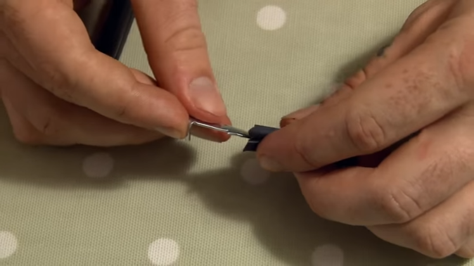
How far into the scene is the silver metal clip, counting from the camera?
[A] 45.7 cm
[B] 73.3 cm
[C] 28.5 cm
C

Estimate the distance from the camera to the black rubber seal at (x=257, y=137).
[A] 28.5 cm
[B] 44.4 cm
A

